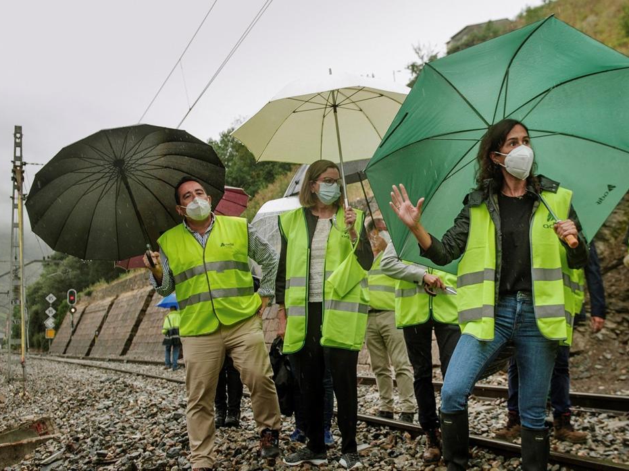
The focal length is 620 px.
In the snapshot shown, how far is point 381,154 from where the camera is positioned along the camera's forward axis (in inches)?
146

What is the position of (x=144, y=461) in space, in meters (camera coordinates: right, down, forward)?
(-1.55, 2.06, 5.77)

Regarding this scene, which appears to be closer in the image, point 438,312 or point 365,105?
point 438,312

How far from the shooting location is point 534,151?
12.1 feet

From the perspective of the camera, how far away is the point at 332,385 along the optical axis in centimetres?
540

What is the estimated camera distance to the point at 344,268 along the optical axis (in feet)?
15.4

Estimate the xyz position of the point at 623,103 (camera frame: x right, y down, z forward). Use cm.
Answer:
(178, -76, 349)

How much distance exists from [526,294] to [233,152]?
1764 inches

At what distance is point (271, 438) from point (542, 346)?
2751 millimetres

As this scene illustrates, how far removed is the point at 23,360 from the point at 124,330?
52.8 feet

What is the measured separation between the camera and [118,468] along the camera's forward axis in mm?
5544

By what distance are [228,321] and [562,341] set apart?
2.61 metres

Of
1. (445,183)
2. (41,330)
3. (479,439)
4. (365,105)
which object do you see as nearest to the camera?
(445,183)

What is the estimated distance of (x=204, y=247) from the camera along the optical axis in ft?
16.4

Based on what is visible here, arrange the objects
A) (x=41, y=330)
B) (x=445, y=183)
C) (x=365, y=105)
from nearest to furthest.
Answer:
(x=445, y=183) < (x=365, y=105) < (x=41, y=330)

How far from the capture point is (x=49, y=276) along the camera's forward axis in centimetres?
7329

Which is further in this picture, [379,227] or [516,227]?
[379,227]

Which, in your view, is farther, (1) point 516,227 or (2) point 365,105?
(2) point 365,105

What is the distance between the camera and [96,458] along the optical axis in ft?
20.0

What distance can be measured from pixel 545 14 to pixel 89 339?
35.7 meters

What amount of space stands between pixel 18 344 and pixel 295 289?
232 feet

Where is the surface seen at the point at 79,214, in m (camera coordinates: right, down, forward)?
(-1.87, -0.17, 5.07)

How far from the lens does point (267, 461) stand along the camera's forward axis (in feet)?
16.3
